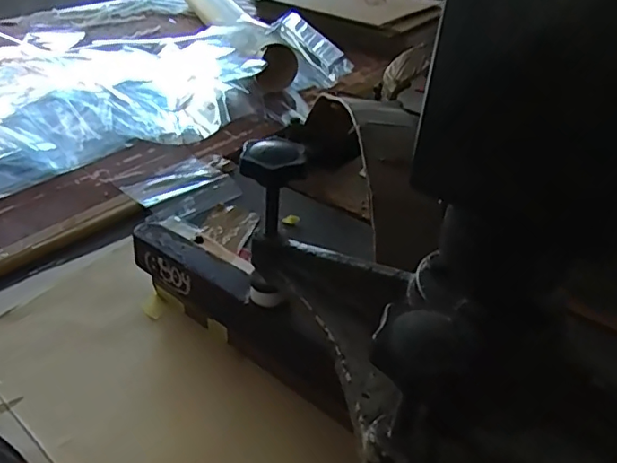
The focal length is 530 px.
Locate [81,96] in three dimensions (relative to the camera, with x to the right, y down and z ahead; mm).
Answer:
(-286, -169, 657)

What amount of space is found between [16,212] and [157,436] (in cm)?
28.8

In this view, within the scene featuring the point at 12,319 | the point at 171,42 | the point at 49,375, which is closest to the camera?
the point at 49,375

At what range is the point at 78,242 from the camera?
46.2cm

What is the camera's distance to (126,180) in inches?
21.35

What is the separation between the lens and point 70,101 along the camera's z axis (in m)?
0.648

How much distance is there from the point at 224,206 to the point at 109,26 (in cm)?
76.3

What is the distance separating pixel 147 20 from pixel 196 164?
68.2cm

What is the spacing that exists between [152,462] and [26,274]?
0.702 ft

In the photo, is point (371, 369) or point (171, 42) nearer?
point (371, 369)

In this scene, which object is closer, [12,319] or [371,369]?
[371,369]

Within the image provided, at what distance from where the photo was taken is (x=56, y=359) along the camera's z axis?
1.166 feet

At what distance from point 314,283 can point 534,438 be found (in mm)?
120

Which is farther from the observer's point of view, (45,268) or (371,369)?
(45,268)

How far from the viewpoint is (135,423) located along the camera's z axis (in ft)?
1.047

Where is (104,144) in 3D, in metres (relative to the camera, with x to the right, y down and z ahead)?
(-0.234, -0.100, 0.601)

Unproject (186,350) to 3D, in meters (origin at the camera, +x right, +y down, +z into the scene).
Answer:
(-0.086, 0.084, 0.374)

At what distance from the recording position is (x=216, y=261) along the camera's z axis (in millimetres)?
361

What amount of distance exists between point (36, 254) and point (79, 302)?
7.4cm

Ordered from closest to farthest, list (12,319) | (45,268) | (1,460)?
(1,460)
(12,319)
(45,268)

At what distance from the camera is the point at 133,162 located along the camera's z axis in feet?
1.890

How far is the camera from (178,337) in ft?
1.253

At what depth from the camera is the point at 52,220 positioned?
0.485 metres
